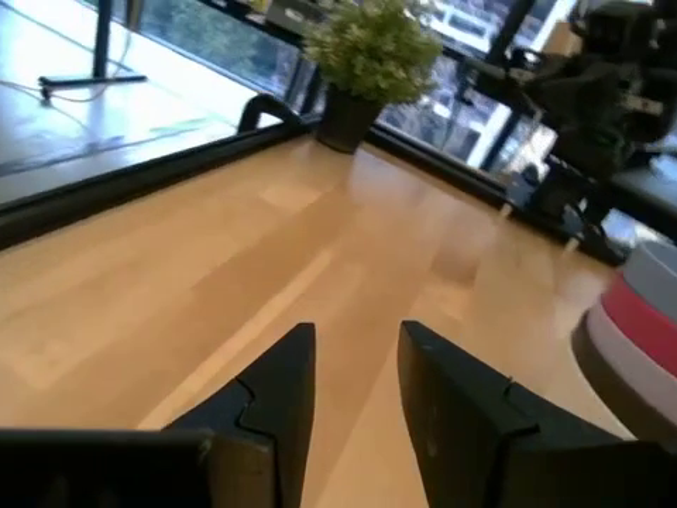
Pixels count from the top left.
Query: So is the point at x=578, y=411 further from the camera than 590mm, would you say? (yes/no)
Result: no
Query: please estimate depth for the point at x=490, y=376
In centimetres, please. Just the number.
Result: 7.5
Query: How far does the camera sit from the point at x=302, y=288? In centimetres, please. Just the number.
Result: 36.6
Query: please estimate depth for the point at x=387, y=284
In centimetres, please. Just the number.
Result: 42.3
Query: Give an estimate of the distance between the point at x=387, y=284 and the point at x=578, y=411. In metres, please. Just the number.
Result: 0.185
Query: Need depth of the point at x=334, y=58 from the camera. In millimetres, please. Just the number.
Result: 574
